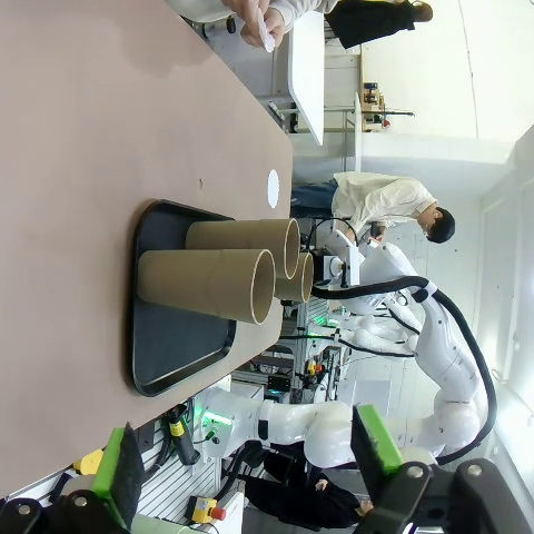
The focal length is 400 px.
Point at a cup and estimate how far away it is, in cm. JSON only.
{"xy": [229, 284], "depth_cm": 42.6}
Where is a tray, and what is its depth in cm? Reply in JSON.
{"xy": [172, 342], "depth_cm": 58.8}
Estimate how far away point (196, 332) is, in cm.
65.7
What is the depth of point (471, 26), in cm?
330.9
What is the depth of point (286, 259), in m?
0.595
